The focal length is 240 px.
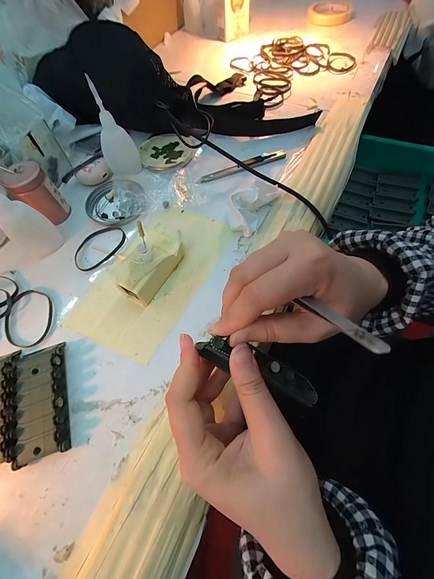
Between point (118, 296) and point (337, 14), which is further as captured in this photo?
point (337, 14)

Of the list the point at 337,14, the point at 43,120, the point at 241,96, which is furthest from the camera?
the point at 337,14

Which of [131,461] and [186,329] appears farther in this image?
[186,329]

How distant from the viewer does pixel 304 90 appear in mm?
442

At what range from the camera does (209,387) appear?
201 millimetres

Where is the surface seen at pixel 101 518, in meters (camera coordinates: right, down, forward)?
(-0.087, 0.173, 0.184)

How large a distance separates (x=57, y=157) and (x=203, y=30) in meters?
0.531

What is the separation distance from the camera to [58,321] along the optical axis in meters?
0.262

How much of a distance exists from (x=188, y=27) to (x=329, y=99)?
0.455m

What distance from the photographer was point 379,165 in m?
0.625

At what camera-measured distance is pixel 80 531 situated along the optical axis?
0.600 feet

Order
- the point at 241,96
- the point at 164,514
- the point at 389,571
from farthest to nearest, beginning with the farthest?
the point at 241,96
the point at 164,514
the point at 389,571

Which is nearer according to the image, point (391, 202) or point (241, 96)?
point (241, 96)

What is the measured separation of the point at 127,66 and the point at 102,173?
143mm

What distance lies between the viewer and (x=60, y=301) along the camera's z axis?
27.3 cm

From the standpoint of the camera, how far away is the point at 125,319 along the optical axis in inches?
10.07

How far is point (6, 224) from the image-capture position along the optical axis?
25.7 centimetres

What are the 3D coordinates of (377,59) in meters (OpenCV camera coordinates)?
(0.314, -0.448, 0.473)

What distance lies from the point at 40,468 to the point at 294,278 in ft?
0.841

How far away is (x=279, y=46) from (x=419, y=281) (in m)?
0.588

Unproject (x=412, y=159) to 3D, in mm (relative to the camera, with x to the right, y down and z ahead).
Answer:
(486, -323, 602)

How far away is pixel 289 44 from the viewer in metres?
0.489

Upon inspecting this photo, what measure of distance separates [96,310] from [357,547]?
0.279m
